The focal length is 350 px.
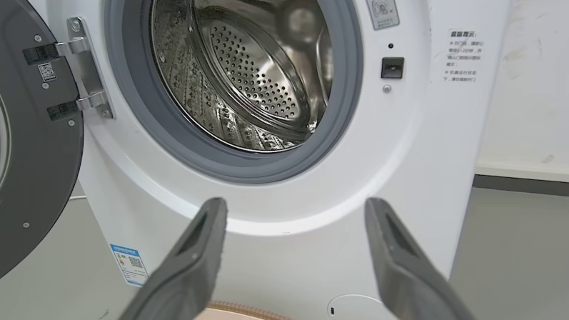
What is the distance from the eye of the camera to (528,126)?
88.3cm

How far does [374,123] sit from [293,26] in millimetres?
438

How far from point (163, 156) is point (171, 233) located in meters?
0.135

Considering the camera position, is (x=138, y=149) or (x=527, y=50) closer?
(x=138, y=149)

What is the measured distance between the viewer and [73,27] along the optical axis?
1.587ft

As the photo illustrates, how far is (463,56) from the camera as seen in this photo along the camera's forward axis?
33.3 cm

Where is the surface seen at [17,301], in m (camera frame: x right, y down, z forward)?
(-0.604, 0.319, 0.766)

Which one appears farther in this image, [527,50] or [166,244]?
[527,50]

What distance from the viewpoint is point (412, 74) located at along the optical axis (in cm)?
37.2

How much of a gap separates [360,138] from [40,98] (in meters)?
0.405

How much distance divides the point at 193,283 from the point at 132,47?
19.30 inches

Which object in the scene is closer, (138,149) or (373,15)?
(373,15)

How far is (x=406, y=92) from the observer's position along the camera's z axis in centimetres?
38.3

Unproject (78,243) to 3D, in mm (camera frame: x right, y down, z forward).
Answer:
(-552, 225, 930)

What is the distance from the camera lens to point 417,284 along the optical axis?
7.5cm

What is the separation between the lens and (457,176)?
38.8 centimetres

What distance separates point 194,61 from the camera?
0.815 metres

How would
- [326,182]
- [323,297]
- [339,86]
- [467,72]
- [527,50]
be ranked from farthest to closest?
[527,50] → [323,297] → [326,182] → [339,86] → [467,72]

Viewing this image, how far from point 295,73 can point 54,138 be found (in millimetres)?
497

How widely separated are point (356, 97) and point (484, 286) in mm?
543

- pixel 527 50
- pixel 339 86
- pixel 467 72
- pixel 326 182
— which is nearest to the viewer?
pixel 467 72

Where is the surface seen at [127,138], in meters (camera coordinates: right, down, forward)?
(-0.244, -0.032, 0.554)

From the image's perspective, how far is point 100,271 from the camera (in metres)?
0.825
